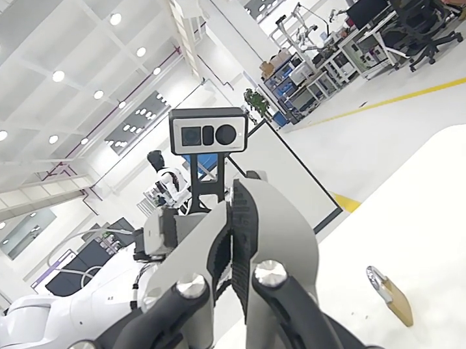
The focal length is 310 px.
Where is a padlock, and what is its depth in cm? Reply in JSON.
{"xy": [389, 296], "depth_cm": 30.1}
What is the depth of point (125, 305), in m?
0.307
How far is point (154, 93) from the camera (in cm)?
587.4
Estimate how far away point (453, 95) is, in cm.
235.3
